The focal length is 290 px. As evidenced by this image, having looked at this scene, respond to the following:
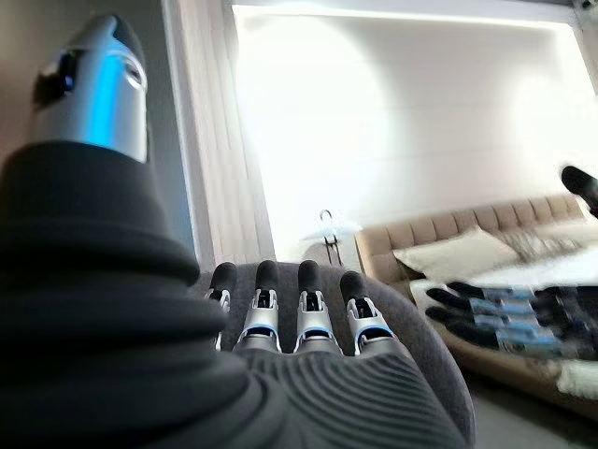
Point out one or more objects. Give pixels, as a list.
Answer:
- beige sofa [486, 253]

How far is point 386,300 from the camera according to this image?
2.151 ft
